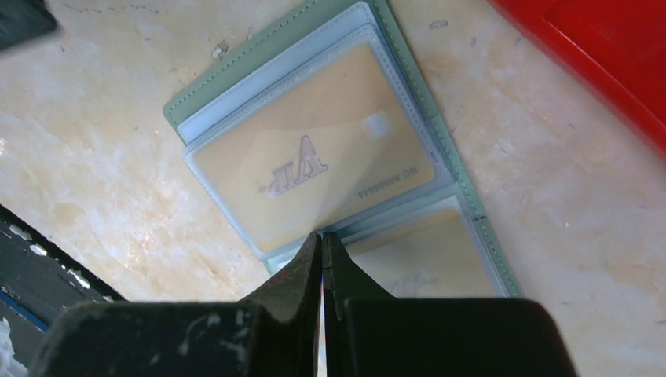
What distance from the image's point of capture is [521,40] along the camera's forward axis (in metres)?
0.112

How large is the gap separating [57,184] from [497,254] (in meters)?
0.231

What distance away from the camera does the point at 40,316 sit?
23.4 cm

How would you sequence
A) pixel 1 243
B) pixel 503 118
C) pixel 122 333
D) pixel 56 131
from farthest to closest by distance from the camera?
pixel 1 243 > pixel 56 131 > pixel 503 118 > pixel 122 333

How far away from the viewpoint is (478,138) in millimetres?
126

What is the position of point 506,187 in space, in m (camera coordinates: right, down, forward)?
(0.066, -0.001, 0.129)

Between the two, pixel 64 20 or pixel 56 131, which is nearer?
pixel 64 20

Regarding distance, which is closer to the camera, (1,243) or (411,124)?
(411,124)

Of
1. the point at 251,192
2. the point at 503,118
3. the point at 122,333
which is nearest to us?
the point at 122,333

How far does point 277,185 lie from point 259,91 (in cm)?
3.9

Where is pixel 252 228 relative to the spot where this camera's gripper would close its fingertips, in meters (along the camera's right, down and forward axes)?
(-0.033, -0.003, 0.006)

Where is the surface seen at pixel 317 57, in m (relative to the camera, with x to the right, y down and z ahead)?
(-0.006, -0.049, 0.125)

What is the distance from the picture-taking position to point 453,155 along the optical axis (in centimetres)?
12.9

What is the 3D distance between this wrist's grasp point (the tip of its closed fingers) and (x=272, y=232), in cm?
2.4

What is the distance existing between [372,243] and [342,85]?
67 mm

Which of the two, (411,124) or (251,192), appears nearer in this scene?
(411,124)

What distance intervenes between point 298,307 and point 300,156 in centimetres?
7.6

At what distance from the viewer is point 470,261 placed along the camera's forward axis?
0.464 feet

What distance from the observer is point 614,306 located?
13.4cm

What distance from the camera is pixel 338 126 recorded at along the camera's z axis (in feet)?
0.423

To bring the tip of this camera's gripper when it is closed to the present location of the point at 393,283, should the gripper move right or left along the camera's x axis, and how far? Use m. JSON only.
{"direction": "right", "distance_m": 0.031}

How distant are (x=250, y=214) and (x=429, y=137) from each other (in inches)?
3.24

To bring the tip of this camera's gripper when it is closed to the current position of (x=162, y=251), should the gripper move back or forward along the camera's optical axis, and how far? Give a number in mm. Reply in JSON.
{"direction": "forward", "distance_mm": 38}

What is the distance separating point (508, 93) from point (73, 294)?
0.271 metres

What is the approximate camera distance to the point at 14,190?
0.658 feet

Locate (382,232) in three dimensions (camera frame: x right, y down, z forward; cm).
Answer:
(2.1, 1.8, 14.4)

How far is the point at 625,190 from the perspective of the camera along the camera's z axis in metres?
0.119
